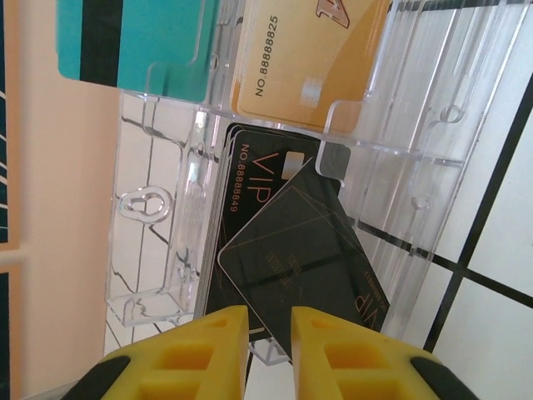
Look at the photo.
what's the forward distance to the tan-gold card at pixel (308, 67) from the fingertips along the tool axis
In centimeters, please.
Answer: That'd be 5.5 cm.
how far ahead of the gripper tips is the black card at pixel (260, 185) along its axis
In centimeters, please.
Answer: It's 4.3 cm.
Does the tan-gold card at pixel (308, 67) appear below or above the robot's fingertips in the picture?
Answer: In the picture, the tan-gold card at pixel (308, 67) is above the robot's fingertips.
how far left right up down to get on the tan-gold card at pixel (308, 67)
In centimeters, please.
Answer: It needs 1.4 cm to the right and 6.3 cm up.
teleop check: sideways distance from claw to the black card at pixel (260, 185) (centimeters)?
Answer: Something like 0.3 cm to the left.
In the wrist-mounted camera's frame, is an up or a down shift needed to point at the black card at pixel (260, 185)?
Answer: Up in the wrist-cam view.
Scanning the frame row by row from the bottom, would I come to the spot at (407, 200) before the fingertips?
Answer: No.
